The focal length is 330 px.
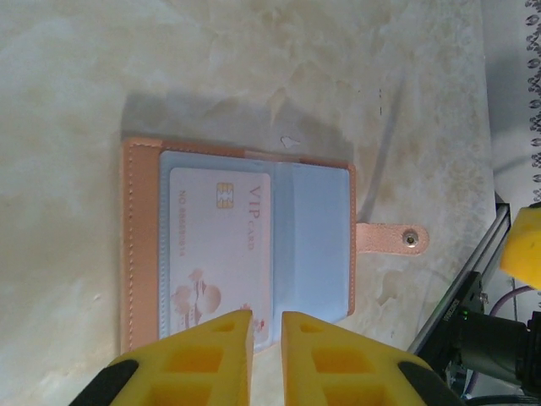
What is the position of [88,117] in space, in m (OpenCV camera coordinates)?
(-0.064, -0.032, 0.120)

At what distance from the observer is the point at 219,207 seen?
14.8 cm

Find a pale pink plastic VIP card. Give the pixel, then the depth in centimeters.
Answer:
[220, 253], 14.9 centimeters

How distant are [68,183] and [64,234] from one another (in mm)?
18

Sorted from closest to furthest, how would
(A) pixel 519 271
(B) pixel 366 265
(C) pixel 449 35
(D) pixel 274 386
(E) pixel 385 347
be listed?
(E) pixel 385 347 → (A) pixel 519 271 → (D) pixel 274 386 → (B) pixel 366 265 → (C) pixel 449 35

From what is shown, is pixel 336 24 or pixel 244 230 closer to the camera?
pixel 244 230

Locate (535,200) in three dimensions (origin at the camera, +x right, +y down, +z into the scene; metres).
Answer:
(0.451, -0.008, 0.548)

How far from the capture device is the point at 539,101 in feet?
1.644

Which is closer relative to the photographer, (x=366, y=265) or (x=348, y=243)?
(x=348, y=243)

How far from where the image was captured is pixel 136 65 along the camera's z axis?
0.132 metres

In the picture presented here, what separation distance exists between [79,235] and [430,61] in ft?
1.170

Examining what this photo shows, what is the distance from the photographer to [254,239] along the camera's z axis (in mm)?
162

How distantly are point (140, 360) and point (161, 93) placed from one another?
10.9 centimetres

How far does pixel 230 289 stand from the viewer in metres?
0.153

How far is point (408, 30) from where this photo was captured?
0.298 metres

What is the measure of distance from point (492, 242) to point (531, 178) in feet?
0.451

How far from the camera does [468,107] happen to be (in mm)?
420

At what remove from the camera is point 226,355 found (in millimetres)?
68
